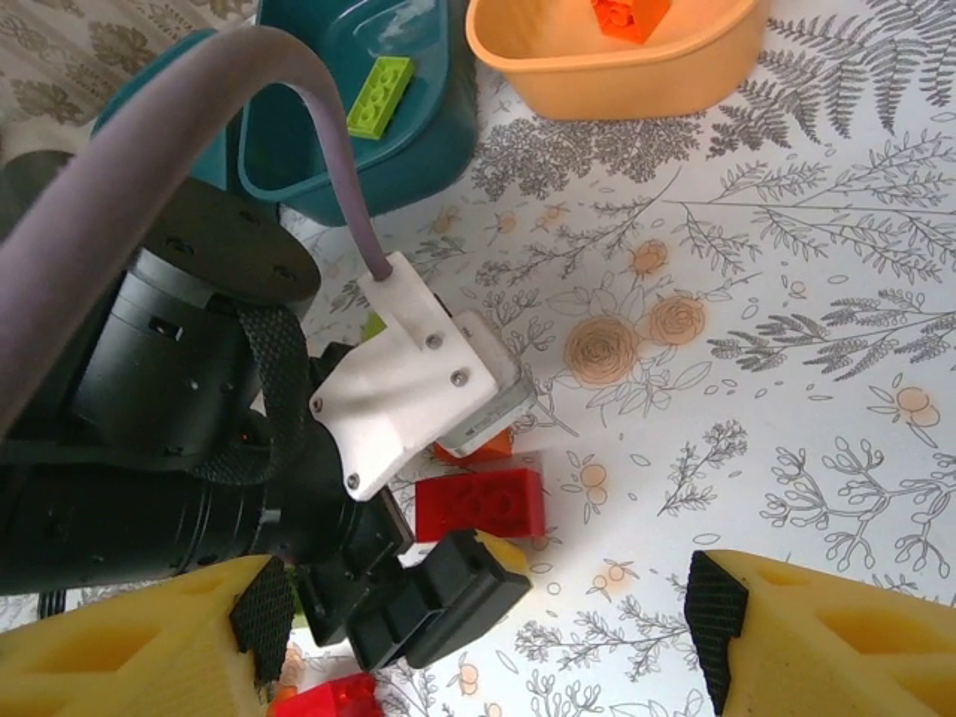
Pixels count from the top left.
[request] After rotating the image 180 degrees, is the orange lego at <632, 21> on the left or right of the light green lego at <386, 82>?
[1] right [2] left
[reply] 2
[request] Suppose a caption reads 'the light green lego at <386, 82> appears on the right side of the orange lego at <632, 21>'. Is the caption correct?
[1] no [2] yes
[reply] 1
